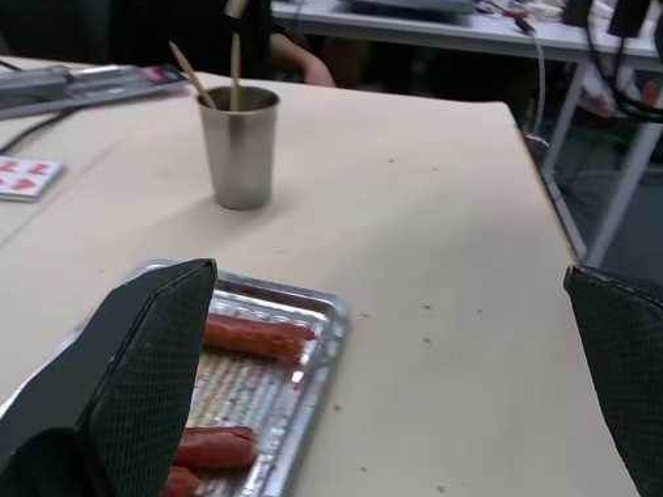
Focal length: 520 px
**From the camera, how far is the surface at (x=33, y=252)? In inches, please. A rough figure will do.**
roughly 14in

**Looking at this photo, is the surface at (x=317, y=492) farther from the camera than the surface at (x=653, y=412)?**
yes

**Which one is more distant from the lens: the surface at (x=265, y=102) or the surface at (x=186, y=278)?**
the surface at (x=265, y=102)

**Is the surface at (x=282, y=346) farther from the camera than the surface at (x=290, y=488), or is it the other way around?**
the surface at (x=282, y=346)

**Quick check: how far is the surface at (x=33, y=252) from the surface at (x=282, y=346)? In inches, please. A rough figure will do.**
roughly 8in

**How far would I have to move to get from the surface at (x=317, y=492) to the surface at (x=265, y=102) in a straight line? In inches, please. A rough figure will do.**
roughly 13in

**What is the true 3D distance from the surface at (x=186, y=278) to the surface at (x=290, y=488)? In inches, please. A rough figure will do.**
roughly 7in

